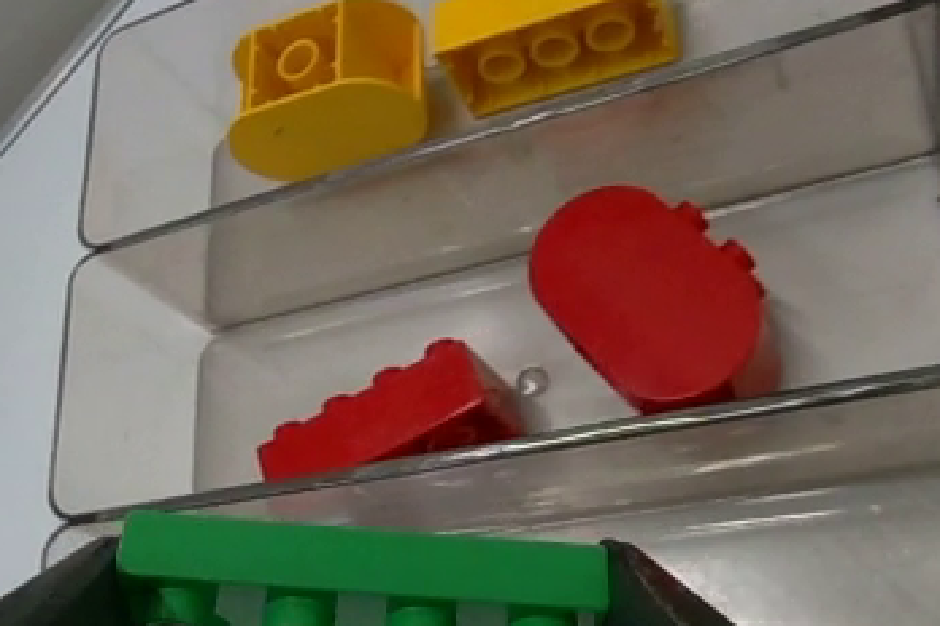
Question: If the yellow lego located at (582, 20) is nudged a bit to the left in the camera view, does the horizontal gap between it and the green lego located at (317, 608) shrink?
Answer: yes

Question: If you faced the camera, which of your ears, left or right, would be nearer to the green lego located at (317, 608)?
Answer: right

